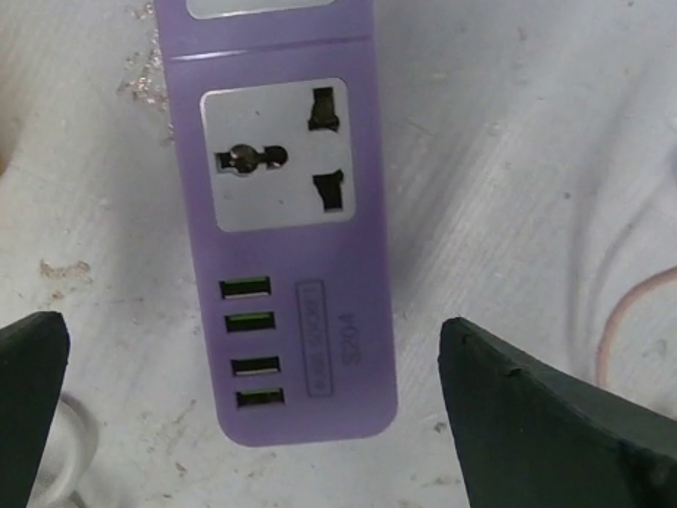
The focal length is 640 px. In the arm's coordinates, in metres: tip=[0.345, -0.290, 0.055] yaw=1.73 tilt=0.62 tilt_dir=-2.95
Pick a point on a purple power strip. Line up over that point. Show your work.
Purple power strip: pixel (304, 367)
Where the gripper would land: (253, 312)
Offset right in the picture ≈ 0.014 m
Offset up in the picture ≈ -0.015 m
Picture right, in the arm's axes = (cos(yaw), sin(yaw)) = (cos(1.73), sin(1.73)) = (-0.159, 0.987)
Picture up, in the arm's axes = (-sin(yaw), cos(yaw)) = (-0.987, -0.159)
Move = offset right × picture right + offset up × picture up = 0.014 × (-0.159, 0.987) + (-0.015) × (-0.987, -0.159) = (0.013, 0.016) m
Target = tip + move = (0.345, -0.290) + (0.013, 0.016) = (0.358, -0.274) m
Length of the move = √(0.013² + 0.016²) = 0.021 m
Already lined up (within 0.02 m)? 0.021 ≥ 0.02, so no
